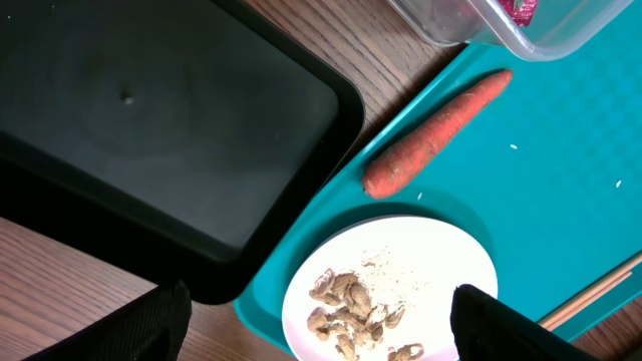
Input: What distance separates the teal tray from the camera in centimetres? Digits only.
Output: 27.1
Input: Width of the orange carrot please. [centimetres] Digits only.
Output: 2.2
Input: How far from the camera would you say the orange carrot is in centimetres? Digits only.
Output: 22.1
